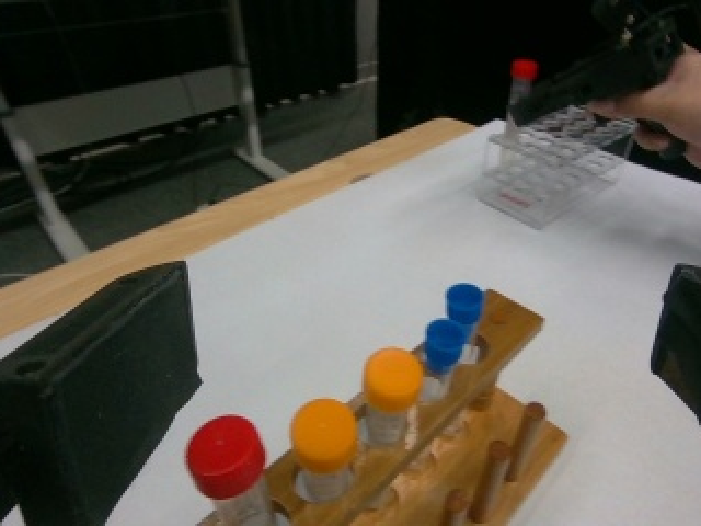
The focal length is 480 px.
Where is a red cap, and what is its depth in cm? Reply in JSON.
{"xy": [226, 454], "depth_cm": 12.9}
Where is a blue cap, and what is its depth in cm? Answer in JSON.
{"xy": [445, 340], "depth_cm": 18.4}
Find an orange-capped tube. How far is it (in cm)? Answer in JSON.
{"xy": [325, 421], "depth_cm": 14.8}
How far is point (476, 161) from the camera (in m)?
0.591
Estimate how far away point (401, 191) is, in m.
0.527
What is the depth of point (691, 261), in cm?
42.8
